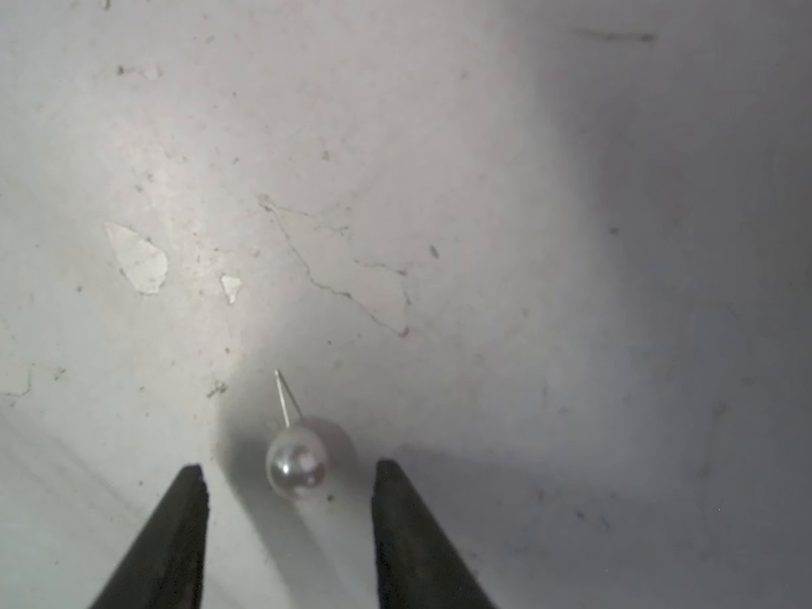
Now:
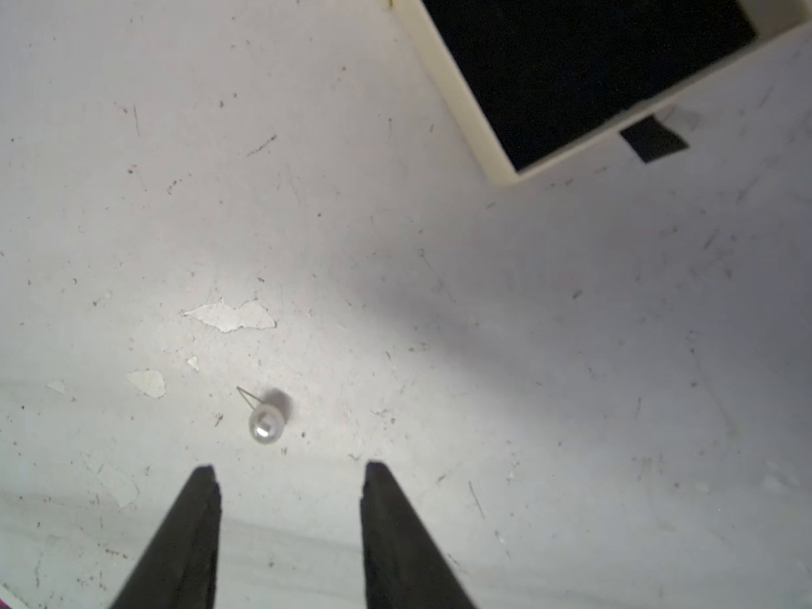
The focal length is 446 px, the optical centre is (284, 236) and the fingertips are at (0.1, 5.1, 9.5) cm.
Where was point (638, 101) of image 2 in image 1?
out of view
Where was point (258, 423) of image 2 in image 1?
[289, 454]
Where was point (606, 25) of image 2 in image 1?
out of view
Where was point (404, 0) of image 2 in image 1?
out of view
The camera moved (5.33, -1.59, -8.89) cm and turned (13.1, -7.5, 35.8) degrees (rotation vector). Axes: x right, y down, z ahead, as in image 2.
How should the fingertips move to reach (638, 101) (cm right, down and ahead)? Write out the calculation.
Match in image 1: out of view, so can't triangulate
Depth by eye ≈ 12.6 cm
Right of the camera ≈ 10.1 cm
Down from the camera ≈ -3.6 cm
Offset = (right, down, depth) - fingertips = (10.1, -3.6, 12.6) - (0.1, 5.1, 9.5) = (10.0, -8.7, 3.1) cm
Would closing now pinch that exact spot? no
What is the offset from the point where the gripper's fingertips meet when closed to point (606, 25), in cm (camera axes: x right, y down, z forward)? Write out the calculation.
Match in image 1: out of view, so can't triangulate
Depth by eye ≈ 12.6 cm
Right of the camera ≈ 9.1 cm
Down from the camera ≈ -5.6 cm
Offset = (right, down, depth) - fingertips = (9.1, -5.6, 12.6) - (0.1, 5.1, 9.5) = (9.0, -10.7, 3.1) cm
Would closing now pinch that exact spot? no
